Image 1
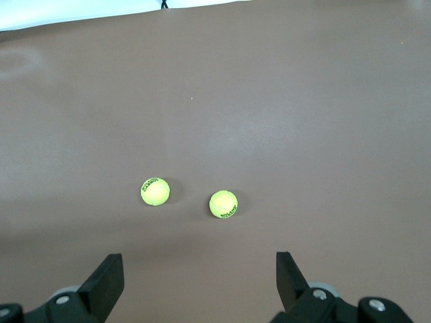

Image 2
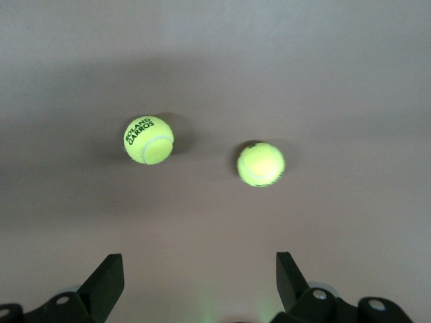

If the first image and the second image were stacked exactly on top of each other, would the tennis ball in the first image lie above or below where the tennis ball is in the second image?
Below.

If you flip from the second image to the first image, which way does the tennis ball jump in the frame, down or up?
Down.

